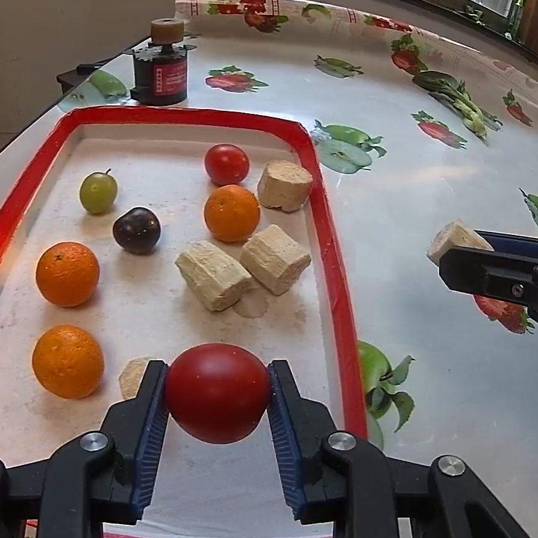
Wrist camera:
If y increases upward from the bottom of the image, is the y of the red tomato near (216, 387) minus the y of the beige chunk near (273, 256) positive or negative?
negative
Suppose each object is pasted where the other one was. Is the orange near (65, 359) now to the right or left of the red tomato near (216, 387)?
right
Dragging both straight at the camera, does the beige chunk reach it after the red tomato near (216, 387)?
yes
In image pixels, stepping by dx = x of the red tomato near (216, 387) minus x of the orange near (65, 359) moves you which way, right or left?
right
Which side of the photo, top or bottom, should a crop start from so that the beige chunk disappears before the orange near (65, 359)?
top
